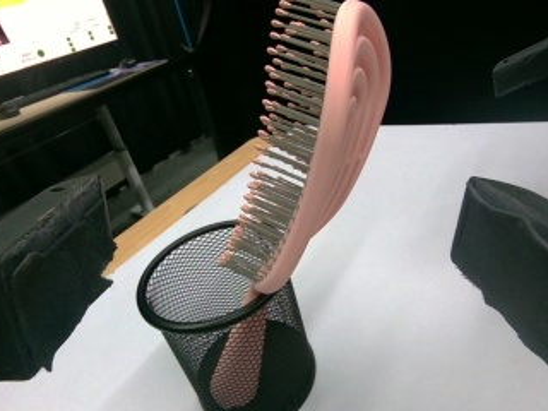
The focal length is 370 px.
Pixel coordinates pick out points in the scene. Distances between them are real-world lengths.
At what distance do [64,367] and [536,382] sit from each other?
1.105ft

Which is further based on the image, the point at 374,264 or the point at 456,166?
the point at 456,166

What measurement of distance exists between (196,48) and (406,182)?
1262 millimetres

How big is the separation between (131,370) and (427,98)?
1074 millimetres

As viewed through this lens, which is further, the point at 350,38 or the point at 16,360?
the point at 350,38

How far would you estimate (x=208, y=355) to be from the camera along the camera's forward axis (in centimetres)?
18.9

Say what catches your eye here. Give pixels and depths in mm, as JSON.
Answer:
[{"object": "cup", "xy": [230, 343], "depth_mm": 186}, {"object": "pink hairbrush", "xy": [321, 144], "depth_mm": 127}]

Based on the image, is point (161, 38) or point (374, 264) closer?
point (374, 264)

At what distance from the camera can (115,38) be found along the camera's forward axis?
1654mm

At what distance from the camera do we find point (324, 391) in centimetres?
23.7

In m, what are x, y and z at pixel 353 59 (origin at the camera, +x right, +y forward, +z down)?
(0.025, 0.118, -0.046)

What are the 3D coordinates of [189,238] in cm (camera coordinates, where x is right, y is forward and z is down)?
(-5.5, 23.8, 2.2)

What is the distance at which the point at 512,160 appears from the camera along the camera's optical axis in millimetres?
418

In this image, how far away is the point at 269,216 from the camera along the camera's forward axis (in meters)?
0.16

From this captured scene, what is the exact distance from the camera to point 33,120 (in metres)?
0.98

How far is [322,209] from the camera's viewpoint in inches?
5.68

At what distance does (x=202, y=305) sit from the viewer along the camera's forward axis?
0.832 feet

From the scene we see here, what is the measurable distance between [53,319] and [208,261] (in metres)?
0.18
